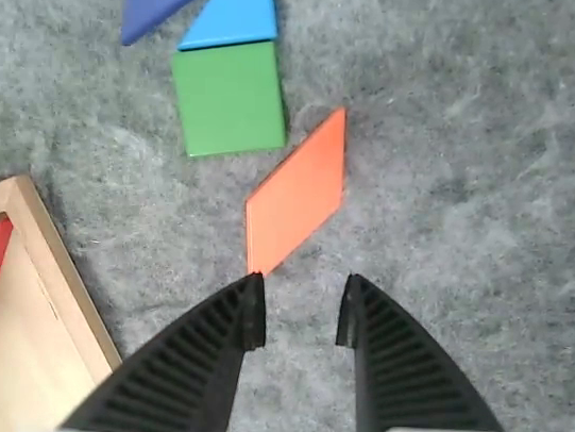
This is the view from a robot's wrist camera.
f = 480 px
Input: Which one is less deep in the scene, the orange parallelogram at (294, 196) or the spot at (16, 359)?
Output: the orange parallelogram at (294, 196)
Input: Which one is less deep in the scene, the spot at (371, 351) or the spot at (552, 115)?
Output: the spot at (371, 351)
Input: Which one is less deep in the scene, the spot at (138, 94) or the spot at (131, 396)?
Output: the spot at (131, 396)
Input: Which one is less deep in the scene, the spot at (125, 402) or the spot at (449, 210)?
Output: the spot at (125, 402)
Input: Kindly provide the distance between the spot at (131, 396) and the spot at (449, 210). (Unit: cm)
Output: 13.2 centimetres
